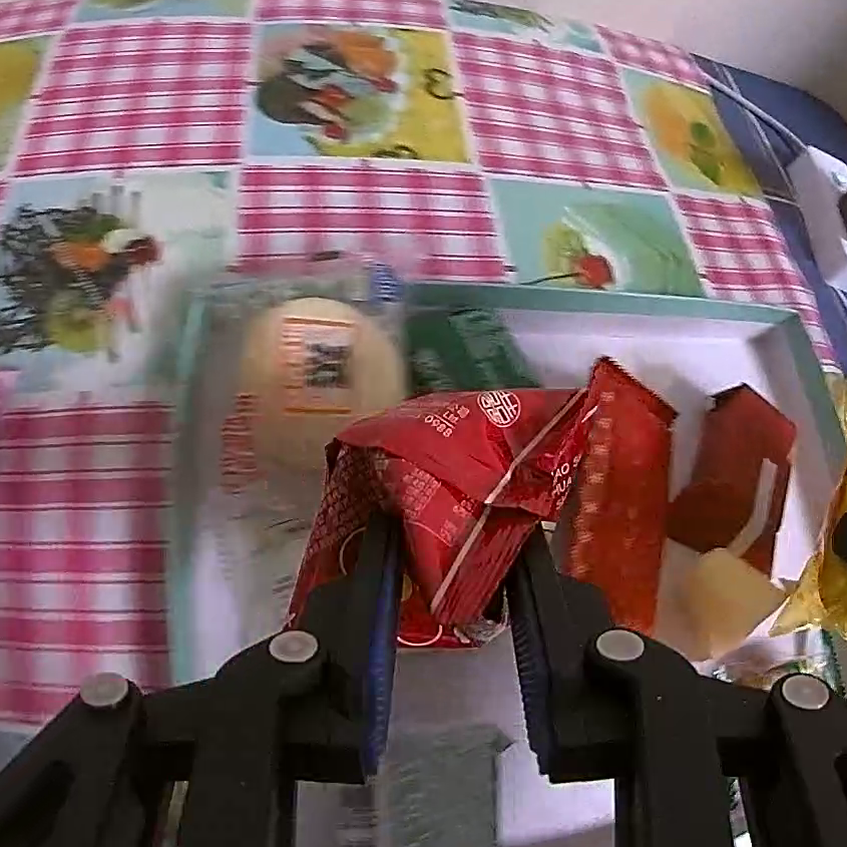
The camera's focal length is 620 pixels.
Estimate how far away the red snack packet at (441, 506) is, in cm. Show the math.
True size ≈ 5.0 cm
Opposite edges: (408, 643), (470, 392)
Size in the image = √((470 - 408)² + (643 - 392)²) = 259 px
Distance = focal length × true size / size in the image = 620 × 5.0 / 259 = 12.0 cm
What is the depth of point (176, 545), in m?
0.177
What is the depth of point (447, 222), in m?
0.295
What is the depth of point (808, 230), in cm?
38.5
